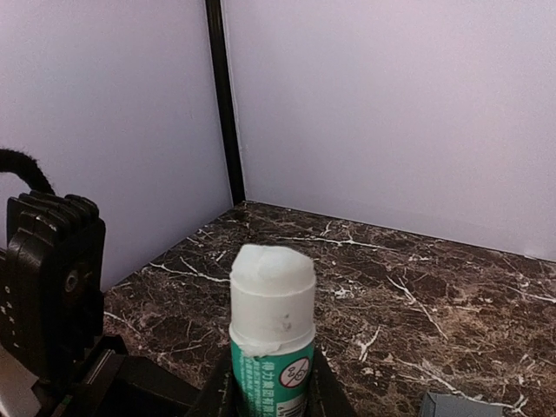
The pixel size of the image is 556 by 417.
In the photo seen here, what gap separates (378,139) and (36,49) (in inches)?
27.86

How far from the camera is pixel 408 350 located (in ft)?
1.15

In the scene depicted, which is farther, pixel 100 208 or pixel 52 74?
pixel 100 208

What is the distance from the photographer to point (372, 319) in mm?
416

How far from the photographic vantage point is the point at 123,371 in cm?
10.6

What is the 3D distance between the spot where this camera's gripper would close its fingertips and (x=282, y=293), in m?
0.04

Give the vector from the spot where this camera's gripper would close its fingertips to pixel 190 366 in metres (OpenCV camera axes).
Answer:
(-0.111, 0.167, 0.273)

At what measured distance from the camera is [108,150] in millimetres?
540

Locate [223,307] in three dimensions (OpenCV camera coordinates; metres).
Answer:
(-0.077, 0.164, 0.474)

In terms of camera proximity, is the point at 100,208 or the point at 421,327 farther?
the point at 100,208

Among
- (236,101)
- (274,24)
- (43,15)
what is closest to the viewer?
(43,15)

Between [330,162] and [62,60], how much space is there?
624 millimetres

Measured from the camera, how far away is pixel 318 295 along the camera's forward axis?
1.579 ft

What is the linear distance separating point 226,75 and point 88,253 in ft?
2.55

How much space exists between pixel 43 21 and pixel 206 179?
0.57m

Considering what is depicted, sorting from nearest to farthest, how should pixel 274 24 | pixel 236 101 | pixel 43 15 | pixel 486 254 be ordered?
pixel 43 15
pixel 486 254
pixel 274 24
pixel 236 101

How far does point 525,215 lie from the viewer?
0.47 meters

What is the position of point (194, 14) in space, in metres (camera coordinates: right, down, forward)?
(-0.197, -0.505, 0.643)

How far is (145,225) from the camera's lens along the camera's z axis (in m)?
0.65

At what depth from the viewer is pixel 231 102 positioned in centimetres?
79.5

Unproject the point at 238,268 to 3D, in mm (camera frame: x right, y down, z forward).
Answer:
(-7, 14, 69)

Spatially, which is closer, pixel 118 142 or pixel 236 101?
pixel 118 142

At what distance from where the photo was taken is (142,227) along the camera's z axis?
0.64 m

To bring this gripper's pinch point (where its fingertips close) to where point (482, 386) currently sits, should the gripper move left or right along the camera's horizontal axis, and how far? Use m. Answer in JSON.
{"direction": "right", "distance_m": 0.272}

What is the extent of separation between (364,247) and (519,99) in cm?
44.2

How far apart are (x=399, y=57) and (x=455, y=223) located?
0.38 metres

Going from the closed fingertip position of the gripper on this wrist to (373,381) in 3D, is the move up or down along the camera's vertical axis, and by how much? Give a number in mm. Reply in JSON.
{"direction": "down", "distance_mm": 166}
